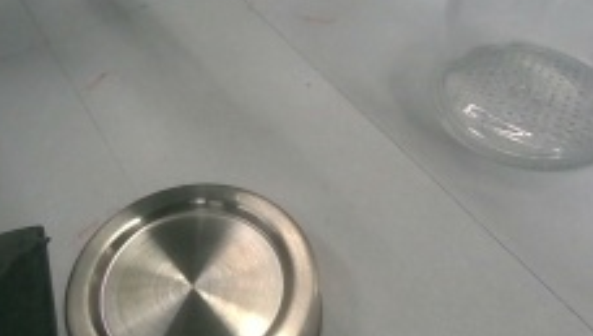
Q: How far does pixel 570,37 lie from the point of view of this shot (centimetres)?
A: 17.8 cm
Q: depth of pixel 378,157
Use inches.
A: 8.3 in
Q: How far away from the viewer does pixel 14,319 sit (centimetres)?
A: 7.3 cm
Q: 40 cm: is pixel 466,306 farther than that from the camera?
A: nope
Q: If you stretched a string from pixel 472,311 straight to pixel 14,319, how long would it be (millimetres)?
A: 134 mm
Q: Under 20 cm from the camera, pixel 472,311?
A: yep
